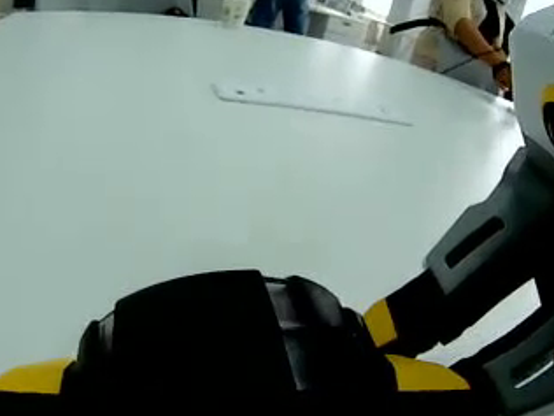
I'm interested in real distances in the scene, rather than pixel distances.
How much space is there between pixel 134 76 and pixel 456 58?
1.333 metres

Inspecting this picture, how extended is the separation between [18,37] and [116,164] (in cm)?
49.5

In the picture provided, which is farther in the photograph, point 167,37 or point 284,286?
point 167,37

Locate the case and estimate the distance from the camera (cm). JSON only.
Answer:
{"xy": [211, 397], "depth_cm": 6.6}

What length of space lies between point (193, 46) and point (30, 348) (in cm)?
60.8

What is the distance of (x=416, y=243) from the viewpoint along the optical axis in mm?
278

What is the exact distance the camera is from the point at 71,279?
0.550 feet

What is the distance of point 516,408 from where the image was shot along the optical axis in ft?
0.278

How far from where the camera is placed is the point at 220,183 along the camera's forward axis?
0.276 m

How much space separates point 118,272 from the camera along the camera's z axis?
182 mm

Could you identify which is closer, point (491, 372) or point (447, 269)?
point (491, 372)

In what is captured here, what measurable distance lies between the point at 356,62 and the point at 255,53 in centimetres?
34.1

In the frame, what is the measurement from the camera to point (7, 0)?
3313 mm

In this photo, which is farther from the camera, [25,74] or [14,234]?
[25,74]

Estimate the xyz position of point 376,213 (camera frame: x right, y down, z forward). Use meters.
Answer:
(0.082, 0.005, 0.300)

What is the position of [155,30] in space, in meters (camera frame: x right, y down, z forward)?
(-0.250, -0.373, 0.686)

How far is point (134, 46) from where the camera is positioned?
0.550m

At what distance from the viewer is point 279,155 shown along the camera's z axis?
339mm
